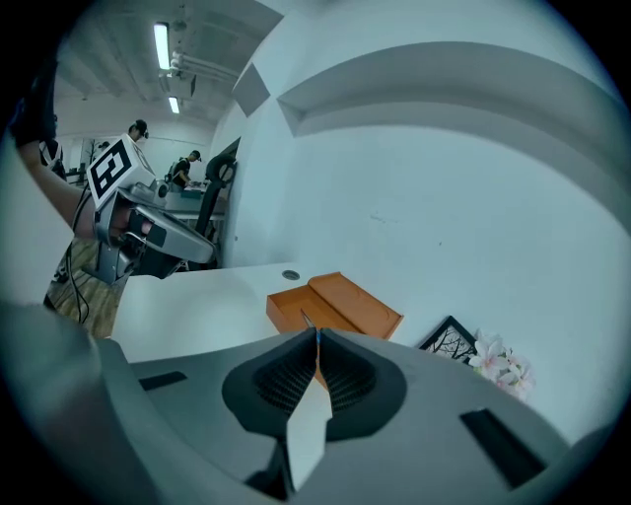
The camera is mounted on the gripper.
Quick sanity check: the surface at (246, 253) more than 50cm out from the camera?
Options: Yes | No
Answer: Yes
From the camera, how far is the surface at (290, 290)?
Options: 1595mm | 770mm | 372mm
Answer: 372mm
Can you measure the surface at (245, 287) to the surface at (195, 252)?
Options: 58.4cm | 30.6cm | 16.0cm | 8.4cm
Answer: 30.6cm
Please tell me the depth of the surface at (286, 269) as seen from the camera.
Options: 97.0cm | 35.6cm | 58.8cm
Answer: 58.8cm
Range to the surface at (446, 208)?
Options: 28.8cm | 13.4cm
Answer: 28.8cm
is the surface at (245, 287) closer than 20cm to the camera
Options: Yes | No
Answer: No
